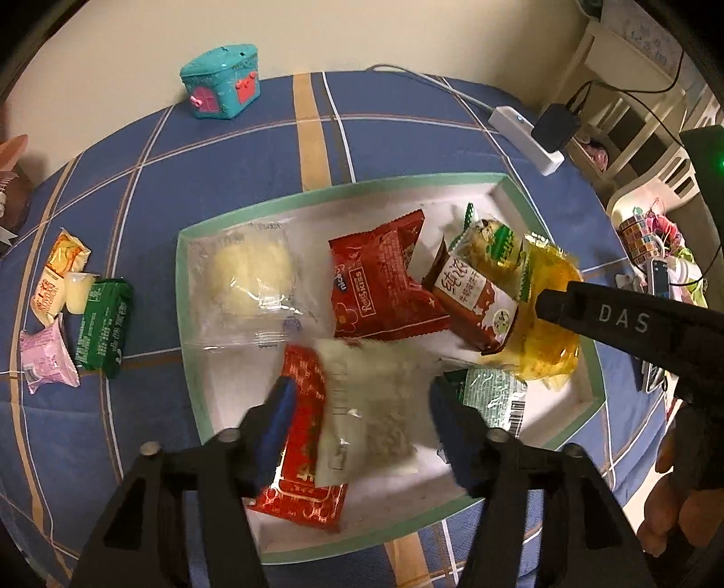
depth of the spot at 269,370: 17.2 centimetres
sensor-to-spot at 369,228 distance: 21.3 centimetres
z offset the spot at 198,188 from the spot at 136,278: 3.2 centimetres
